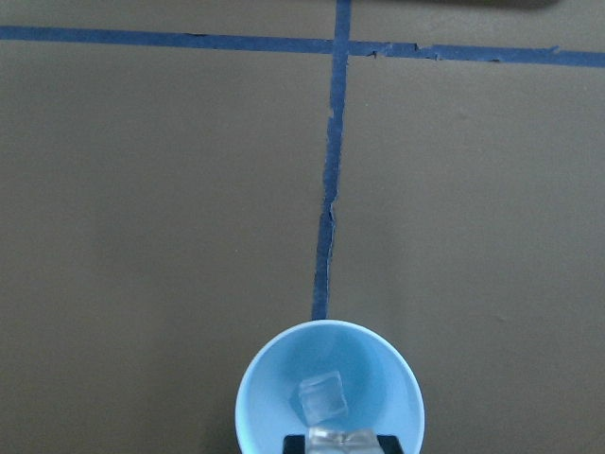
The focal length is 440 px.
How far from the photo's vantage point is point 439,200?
0.266 meters

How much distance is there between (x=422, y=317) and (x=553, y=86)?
0.164 m

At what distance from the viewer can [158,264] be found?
270 millimetres

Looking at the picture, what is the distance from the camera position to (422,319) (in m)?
0.259

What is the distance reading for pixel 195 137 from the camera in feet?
0.910

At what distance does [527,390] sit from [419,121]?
171 millimetres

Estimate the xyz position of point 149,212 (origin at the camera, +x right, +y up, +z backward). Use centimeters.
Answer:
(-9.6, 0.8, -27.4)

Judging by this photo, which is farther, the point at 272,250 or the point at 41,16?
the point at 41,16

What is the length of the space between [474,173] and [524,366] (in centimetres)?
11.7

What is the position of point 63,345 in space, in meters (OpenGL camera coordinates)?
(-0.147, -0.074, -0.267)

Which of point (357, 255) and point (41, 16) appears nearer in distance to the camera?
point (357, 255)

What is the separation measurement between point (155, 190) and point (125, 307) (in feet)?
0.245

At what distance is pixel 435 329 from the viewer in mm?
258

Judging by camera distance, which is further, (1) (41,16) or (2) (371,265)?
(1) (41,16)

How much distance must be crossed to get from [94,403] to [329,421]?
14.2cm

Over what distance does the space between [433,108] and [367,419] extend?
7.35 inches

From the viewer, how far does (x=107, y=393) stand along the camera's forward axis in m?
0.263

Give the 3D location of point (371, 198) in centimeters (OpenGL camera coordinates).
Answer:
(4.1, 1.7, -26.8)

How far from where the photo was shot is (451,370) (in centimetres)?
25.5

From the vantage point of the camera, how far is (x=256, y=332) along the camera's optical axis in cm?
26.3

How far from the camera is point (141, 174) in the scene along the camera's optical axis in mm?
277
